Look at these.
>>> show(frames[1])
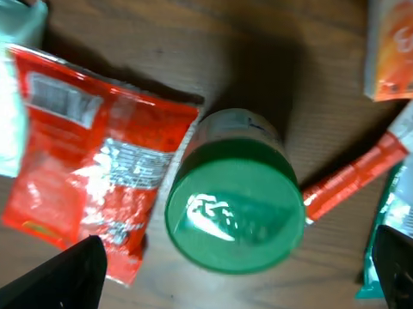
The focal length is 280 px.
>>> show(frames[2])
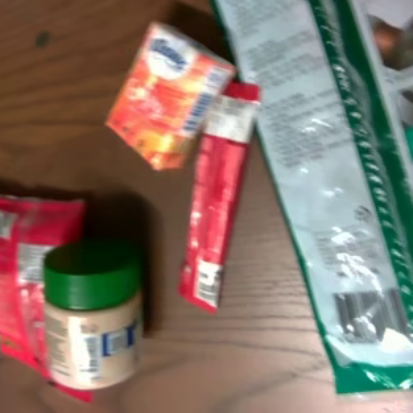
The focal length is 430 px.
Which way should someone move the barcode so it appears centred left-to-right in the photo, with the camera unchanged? left
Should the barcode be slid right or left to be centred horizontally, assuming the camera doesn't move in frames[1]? right
